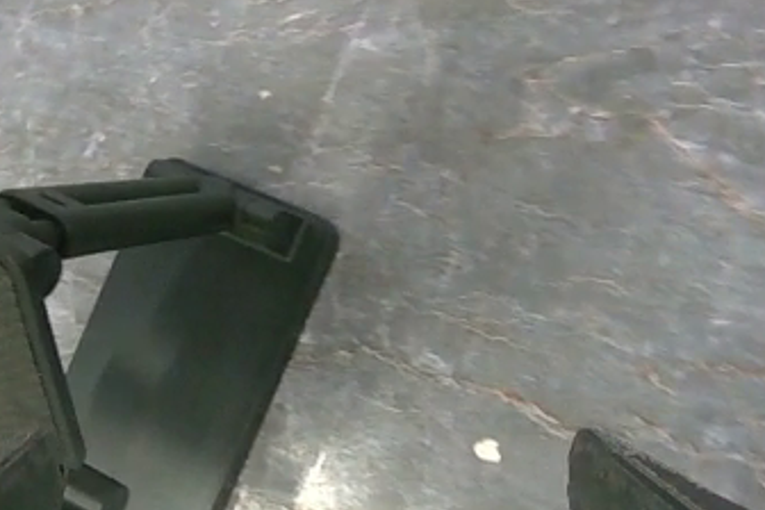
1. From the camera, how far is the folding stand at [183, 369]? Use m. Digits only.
0.285
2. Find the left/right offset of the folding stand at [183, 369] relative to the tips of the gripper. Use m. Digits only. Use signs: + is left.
0.043
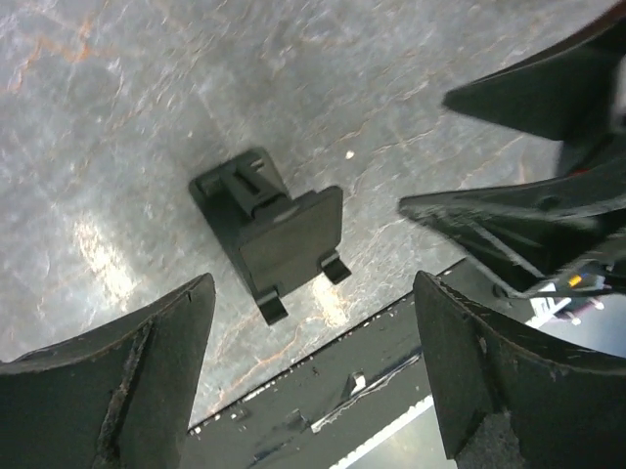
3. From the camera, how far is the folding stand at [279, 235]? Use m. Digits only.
0.205
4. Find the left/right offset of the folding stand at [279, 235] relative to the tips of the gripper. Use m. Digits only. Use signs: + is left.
0.019
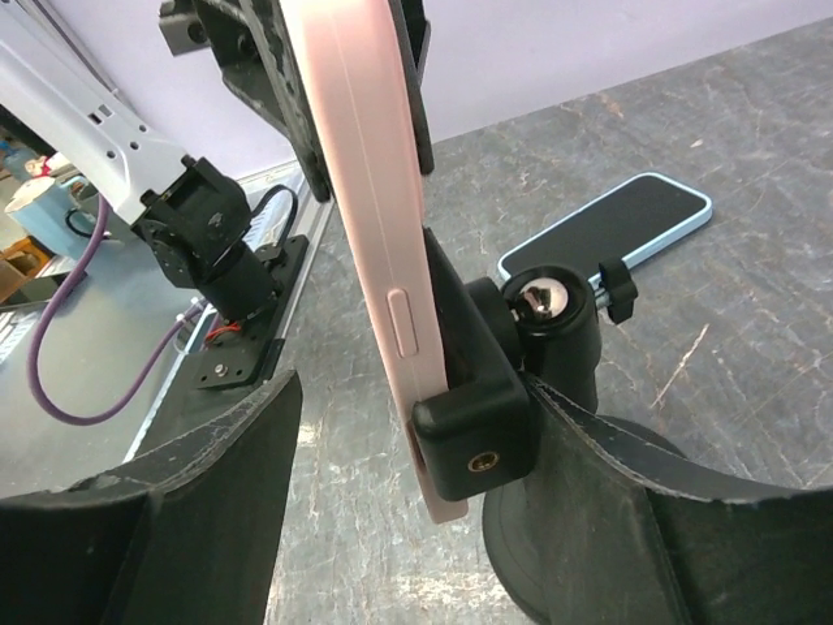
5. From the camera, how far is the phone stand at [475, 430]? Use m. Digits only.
0.104
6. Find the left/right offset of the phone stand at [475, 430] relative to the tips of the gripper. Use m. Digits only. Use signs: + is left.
-0.014
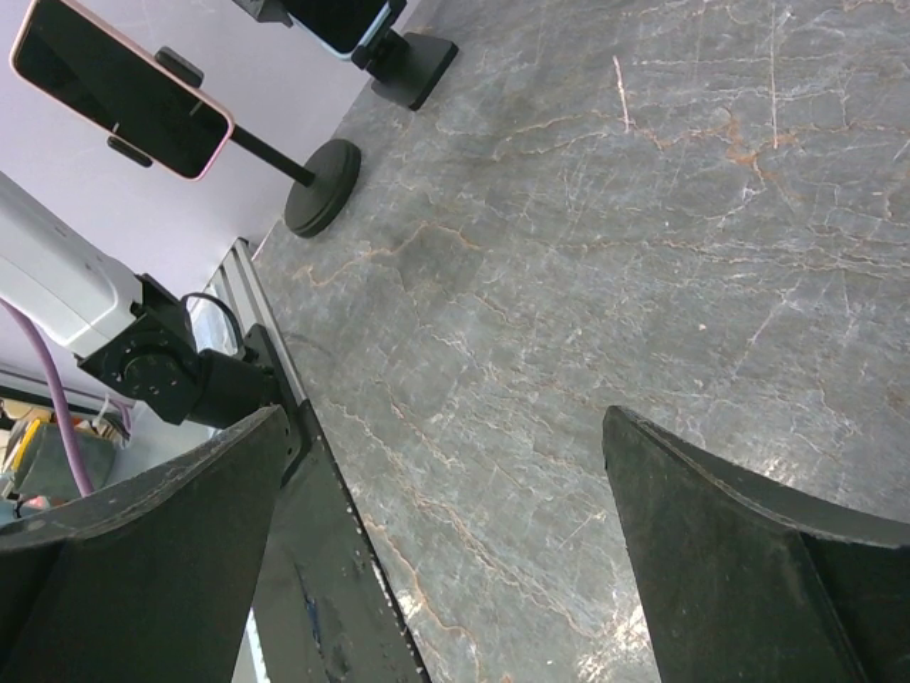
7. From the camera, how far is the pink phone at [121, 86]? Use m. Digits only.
0.428
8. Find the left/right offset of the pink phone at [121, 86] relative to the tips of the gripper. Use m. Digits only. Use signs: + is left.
0.253
